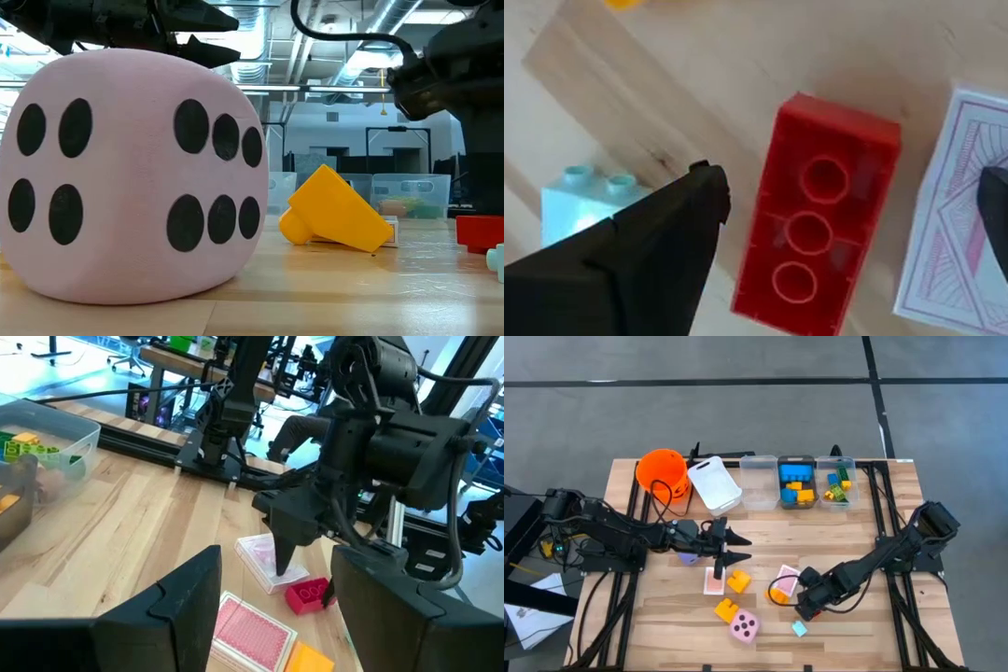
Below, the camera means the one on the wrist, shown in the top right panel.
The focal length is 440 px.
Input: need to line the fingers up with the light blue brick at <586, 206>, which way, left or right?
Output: left
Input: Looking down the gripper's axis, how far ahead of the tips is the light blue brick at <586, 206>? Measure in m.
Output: 0.020
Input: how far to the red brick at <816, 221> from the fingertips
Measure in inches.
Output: 0.6
